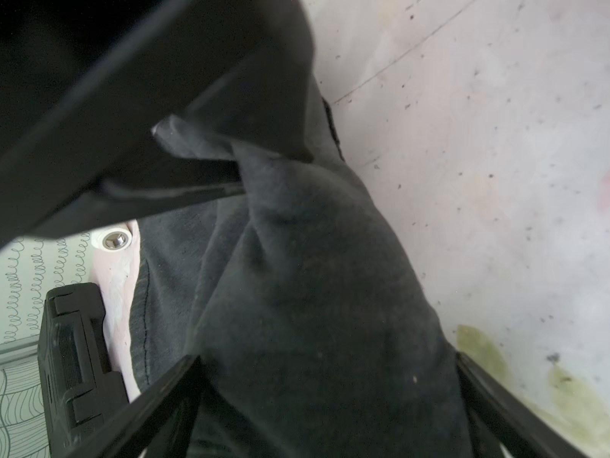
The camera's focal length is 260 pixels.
Input: What's the z-distance of pixel (465, 19) from the camera? Report lengths in cm. A rough figure will do. Don't use digits.
Output: Ten centimetres
Input: The rigid black case at (73, 365) is how far from the camera? Report lengths in cm. A rough figure will do. Don't use digits.
Output: Thirty-nine centimetres
Input: Which is at less depth: pixel (127, 425) or pixel (492, 46)?
Output: Pixel (127, 425)
Input: Estimate how far from the lens pixel (567, 188) is. Report lengths in cm. A rough figure will do. Don't use digits.
Output: Nine centimetres
